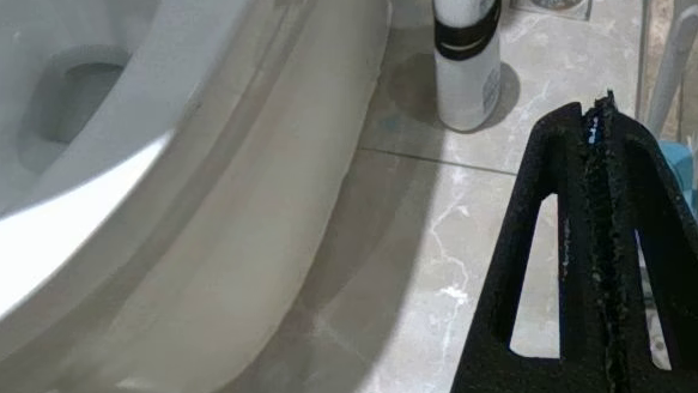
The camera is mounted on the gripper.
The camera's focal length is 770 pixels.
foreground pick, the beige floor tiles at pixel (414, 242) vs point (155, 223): point (155, 223)
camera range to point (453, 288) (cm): 75.3
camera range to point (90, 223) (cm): 37.7
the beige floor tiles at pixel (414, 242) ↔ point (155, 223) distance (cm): 38.9
